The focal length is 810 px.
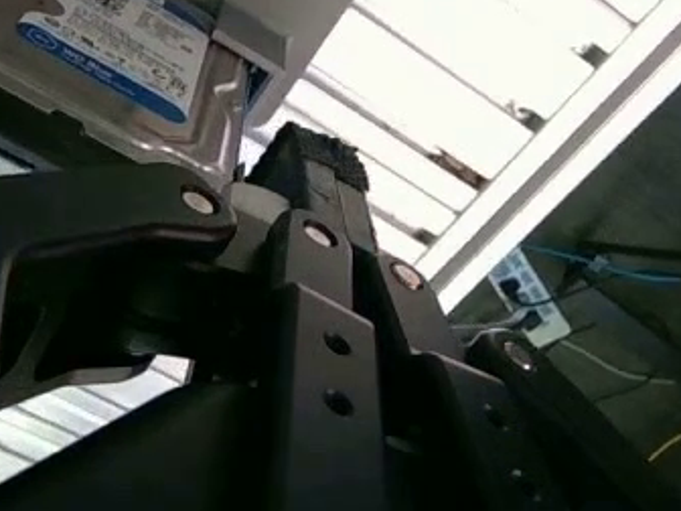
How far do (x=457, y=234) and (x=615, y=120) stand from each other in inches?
3.68

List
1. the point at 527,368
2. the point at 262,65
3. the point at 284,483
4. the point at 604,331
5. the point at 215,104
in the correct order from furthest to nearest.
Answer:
the point at 604,331 > the point at 262,65 > the point at 215,104 > the point at 527,368 > the point at 284,483

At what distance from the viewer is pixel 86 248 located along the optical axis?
92 millimetres

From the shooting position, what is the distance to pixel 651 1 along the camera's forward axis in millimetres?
361

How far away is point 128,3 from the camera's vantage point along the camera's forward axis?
295 millimetres

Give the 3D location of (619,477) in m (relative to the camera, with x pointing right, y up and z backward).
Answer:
(0.034, -0.027, -0.104)

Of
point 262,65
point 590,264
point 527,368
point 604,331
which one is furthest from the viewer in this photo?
point 604,331

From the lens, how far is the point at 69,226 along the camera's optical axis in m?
0.09

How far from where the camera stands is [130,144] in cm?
22.3

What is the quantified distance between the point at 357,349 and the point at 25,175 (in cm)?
4.6

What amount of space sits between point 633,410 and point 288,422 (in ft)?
5.62

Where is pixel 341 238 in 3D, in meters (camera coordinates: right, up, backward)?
(0.000, 0.003, -0.125)

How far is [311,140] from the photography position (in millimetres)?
162

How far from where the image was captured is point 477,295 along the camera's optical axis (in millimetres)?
1485

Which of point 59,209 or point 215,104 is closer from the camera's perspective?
point 59,209

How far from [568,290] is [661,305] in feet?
0.57

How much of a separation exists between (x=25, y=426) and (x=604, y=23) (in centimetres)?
40.1

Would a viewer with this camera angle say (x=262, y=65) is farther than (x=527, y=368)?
Yes

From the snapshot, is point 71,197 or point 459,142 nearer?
point 71,197

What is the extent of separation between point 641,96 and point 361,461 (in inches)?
13.72

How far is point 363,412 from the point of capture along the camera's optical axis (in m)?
0.09

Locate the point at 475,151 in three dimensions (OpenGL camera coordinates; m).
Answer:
(0.065, 0.051, -0.399)

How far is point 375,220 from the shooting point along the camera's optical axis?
42.0 cm
